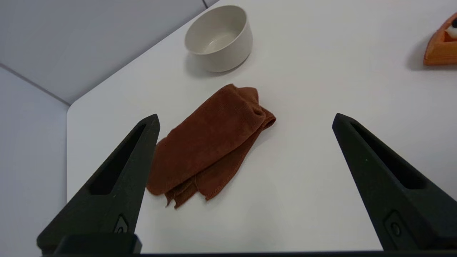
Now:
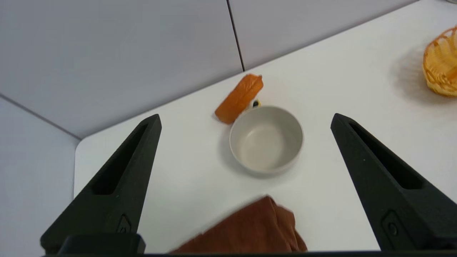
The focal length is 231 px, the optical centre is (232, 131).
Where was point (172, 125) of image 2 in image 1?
[146, 67]
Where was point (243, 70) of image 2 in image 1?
[206, 7]
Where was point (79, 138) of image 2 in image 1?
[68, 104]
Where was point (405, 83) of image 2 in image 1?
out of view
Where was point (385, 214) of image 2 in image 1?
on the gripper
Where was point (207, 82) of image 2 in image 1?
[173, 24]
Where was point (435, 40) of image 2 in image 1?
out of view
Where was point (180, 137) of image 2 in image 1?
[153, 73]
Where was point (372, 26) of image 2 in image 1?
out of view
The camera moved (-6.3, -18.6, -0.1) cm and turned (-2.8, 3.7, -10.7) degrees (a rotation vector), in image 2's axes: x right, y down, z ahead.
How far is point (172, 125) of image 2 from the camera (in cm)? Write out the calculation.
Same point in image 1: (146, 67)
Lens distortion: small
Without the rotation = (146, 67) rotated by (2.8, -3.7, 10.7) degrees = (142, 36)
Parallax in y = 36 − 125 = -89 px
Pixels from centre = 36 − 131 = -95 px
Depth = (focal length × move down − pixels from centre × move ahead) ÷ parallax = (231 × (-18.6) − (-95) × (-0.1)) ÷ (-89) = (-4296.6 − 9.5) ÷ (-89) = -4306.1 ÷ (-89) = 48.4 cm
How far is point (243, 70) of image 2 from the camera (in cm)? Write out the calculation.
Same point in image 1: (206, 7)
Lens distortion: small
Without the rotation = (206, 7) rotated by (2.8, -3.7, 10.7) degrees = (215, -13)
Parallax in y = -13 − 70 = -83 px
Pixels from centre = -13 − 131 = -144 px
Depth = (focal length × move down − pixels from centre × move ahead) ÷ parallax = (231 × (-18.6) − (-144) × (-0.1)) ÷ (-83) = (-4296.6 − 14.4) ÷ (-83) = -4311 ÷ (-83) = 51.9 cm
